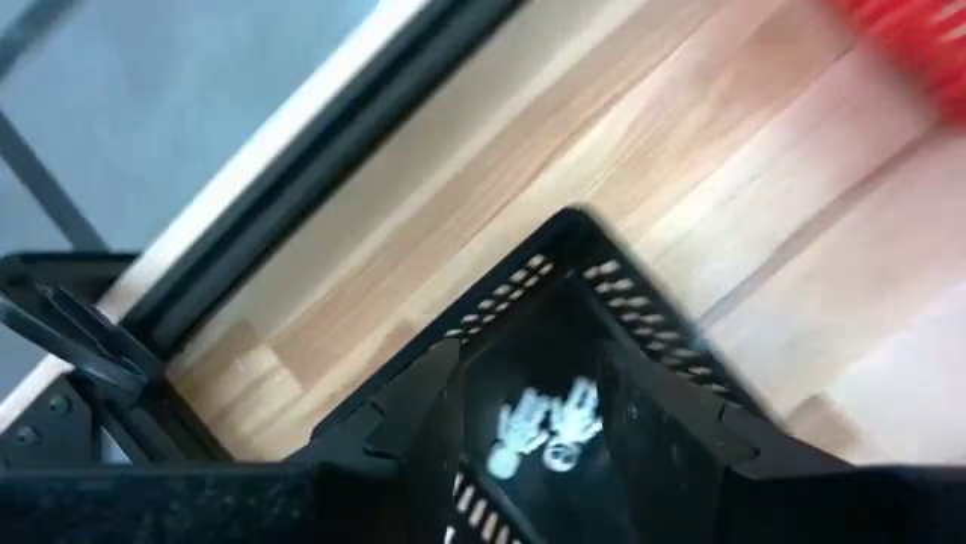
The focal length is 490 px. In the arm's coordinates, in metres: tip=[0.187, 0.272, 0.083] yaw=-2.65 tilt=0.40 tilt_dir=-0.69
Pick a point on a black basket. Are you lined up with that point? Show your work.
Black basket: pixel (565, 299)
Going straight down, the gripper lands at: (547, 328)
Gap right in the image ≈ 0.007 m
Gap up in the image ≈ 0.011 m
Image right, in the arm's axes = (cos(yaw), sin(yaw)) = (cos(-2.65), sin(-2.65)) = (-0.882, -0.472)
Image up, in the arm's axes = (-sin(yaw), cos(yaw)) = (0.472, -0.882)
Move = gap right × image right + gap up × image up = 0.007 × (-0.882, -0.472) + 0.011 × (0.472, -0.882) = (-0.001, -0.013) m
New position = tip + move = (0.187, 0.272) + (-0.001, -0.013) = (0.186, 0.259) m
Length of the move = √((-0.001)² + (-0.013)²) = 0.013 m
Lined up (within 0.02 m)? 0.013 < 0.02, so yes
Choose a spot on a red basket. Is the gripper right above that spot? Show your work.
Red basket: pixel (916, 27)
Going straight down, the gripper lands at: (547, 328)
Gap right in the image ≈ 0.122 m
Gap up in the image ≈ 0.100 m
Image right, in the arm's axes = (cos(yaw), sin(yaw)) = (cos(-2.65), sin(-2.65)) = (-0.882, -0.472)
Image up, in the arm's axes = (-sin(yaw), cos(yaw)) = (0.472, -0.882)
Move = gap right × image right + gap up × image up = 0.122 × (-0.882, -0.472) + 0.100 × (0.472, -0.882) = (-0.060, -0.146) m
New position = tip + move = (0.187, 0.272) + (-0.060, -0.146) = (0.127, 0.126) m
Length of the move = √((-0.060)² + (-0.146)²) = 0.158 m
Lined up (within 0.02 m)? 0.158 ≥ 0.02, so no
